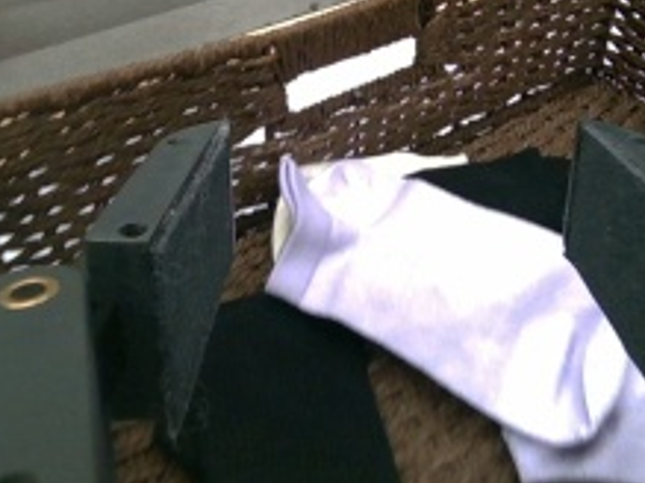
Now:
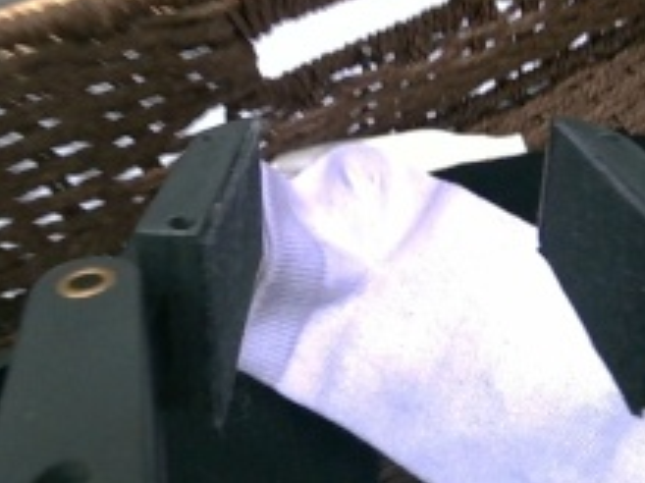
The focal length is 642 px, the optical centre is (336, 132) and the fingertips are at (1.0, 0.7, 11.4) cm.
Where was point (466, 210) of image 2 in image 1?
[426, 194]
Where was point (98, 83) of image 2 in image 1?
[191, 107]
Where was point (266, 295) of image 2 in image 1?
[293, 243]
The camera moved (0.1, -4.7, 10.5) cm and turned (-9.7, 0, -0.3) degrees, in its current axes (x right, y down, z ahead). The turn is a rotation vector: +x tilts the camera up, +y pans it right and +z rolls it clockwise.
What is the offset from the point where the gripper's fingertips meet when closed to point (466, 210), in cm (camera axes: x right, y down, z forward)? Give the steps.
Same point in image 1: (426, 194)
Lens distortion: small
With the camera's turn undone = (426, 194) rotated by (9.7, 0, 0.3) degrees = (426, 86)
Disparity in y = 86 − 210 = -124 px
Pixels from centre = 86 − 132 = -46 px
Depth = (focal length × move down − pixels from centre × move ahead) ÷ disparity = (642 × (-4.7) − (-46) × 10.5) ÷ (-124) = (-3017.4 − (-483)) ÷ (-124) = -2534.4 ÷ (-124) = 20.4 cm
Right of the camera = (x − centre x) × depth ÷ focal length = (466 − 336) × 20.4 ÷ 642 = 4.1 cm
Down from the camera = (y − centre y) × depth ÷ focal length = (210 − 132) × 20.4 ÷ 642 = 2.5 cm
From the fingertips = (right, down, depth) − fingertips = (4.1, 2.5, 20.4) − (1.0, 0.7, 11.4) = (3.1, 1.8, 9.0) cm
Between the fingers? no
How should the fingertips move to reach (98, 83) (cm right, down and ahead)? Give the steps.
Same point in image 1: (191, 107)
Lens distortion: small
With the camera's turn undone = (191, 107) rotated by (9.7, 0, 0.3) degrees = (188, -4)
Disparity in x = 188 − 98 = 90 px
Pixels from centre = 188 − 336 = -148 px
Depth = (focal length × move right − pixels from centre × move ahead) ÷ disparity = (642 × 0.1 − (-148) × 10.5) ÷ 90 = (64.2 − (-1554)) ÷ 90 = 1618.2 ÷ 90 = 18.0 cm
Right of the camera = (x − centre x) × depth ÷ focal length = (98 − 336) × 18.0 ÷ 642 = -6.7 cm
Down from the camera = (y − centre y) × depth ÷ focal length = (83 − 132) × 18.0 ÷ 642 = -1.4 cm
From the fingertips = (right, down, depth) − fingertips = (-6.7, -1.4, 18.0) − (1.0, 0.7, 11.4) = (-7.7, -2.1, 6.6) cm
Between the fingers? no
